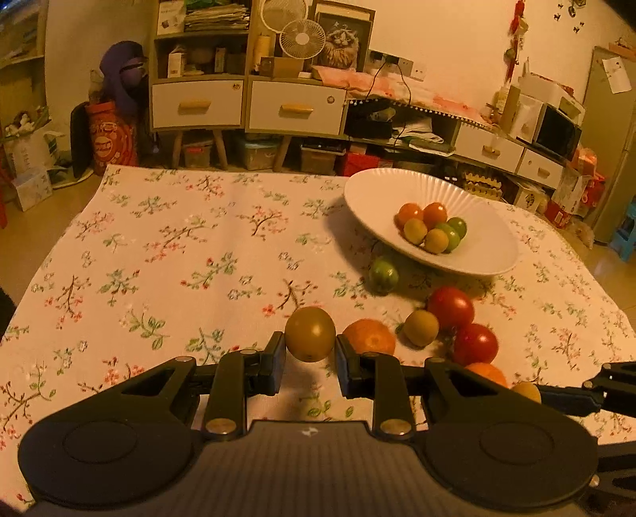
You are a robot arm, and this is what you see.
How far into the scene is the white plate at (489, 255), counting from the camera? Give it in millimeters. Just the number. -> 280
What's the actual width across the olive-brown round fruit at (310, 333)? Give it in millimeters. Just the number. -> 25
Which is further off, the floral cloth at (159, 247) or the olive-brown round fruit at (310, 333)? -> floral cloth
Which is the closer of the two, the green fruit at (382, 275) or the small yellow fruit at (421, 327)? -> small yellow fruit
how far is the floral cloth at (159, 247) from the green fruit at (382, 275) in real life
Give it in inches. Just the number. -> 8.0
